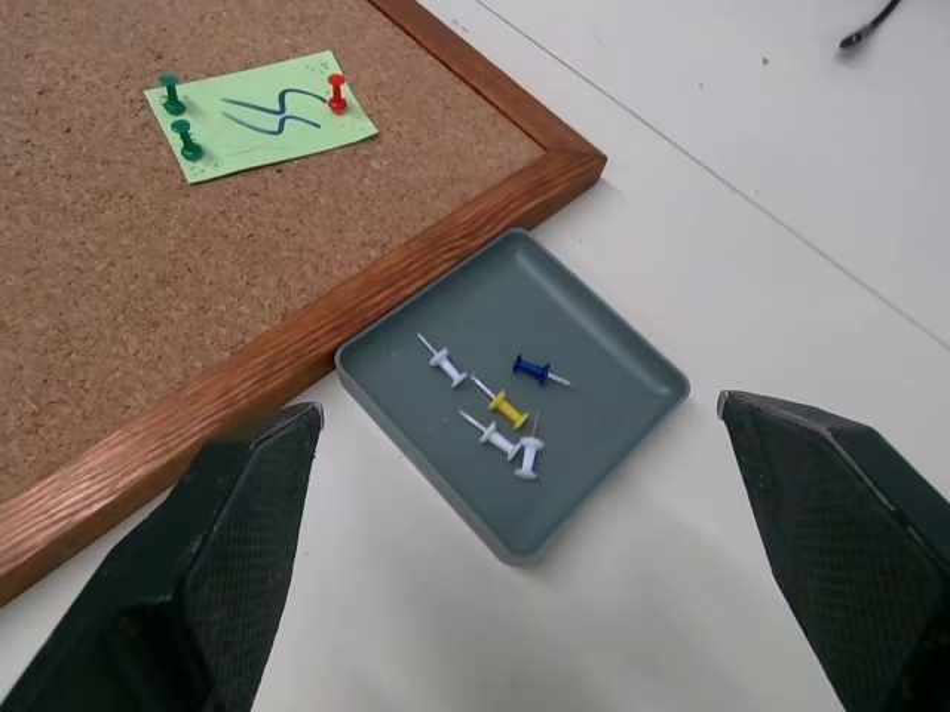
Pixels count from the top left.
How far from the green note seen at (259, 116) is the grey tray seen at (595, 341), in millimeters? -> approximately 158 mm
